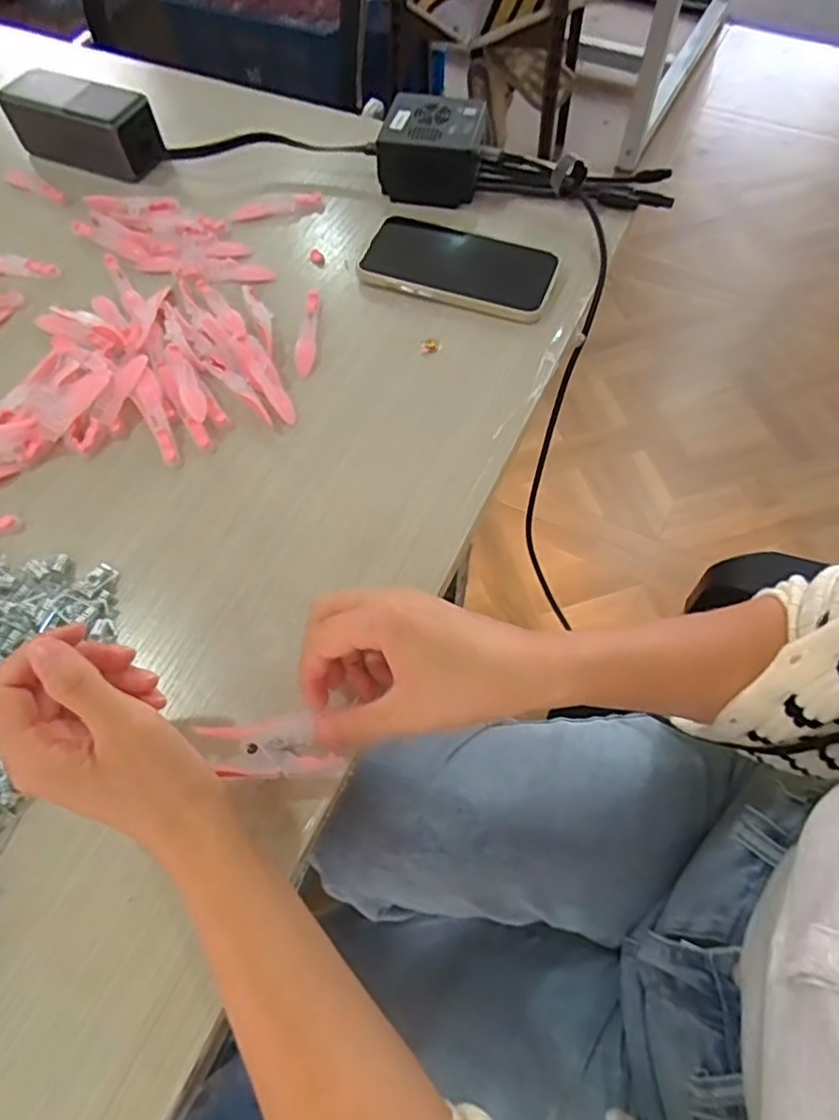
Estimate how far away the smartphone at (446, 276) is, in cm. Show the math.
Edge pixels: (367, 248), (551, 292)
True size parallel to the image plane ~ 14.5 cm
Apparent size = sqrt((551 - 367)**2 + (292 - 248)**2) = 189 px
Focal length ~ 640 px
Depth = focal length * true size / apparent size = 640 * 14.5 / 189 = 49.1 cm
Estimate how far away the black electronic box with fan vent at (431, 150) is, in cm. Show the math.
Edge pixels: (430, 95), (430, 207)
True size parallel to the image plane ~ 9.2 cm
Apparent size = 207 - 95 = 112 px
Depth = focal length * true size / apparent size = 640 * 9.2 / 112 = 52.6 cm
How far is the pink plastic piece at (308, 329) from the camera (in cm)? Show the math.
Edge pixels: (310, 292), (304, 378)
True size parallel to the image plane ~ 6.2 cm
Apparent size = sqrt((310 - 304)**2 + (378 - 292)**2) = 86 px
Depth = focal length * true size / apparent size = 640 * 6.2 / 86 = 46.1 cm
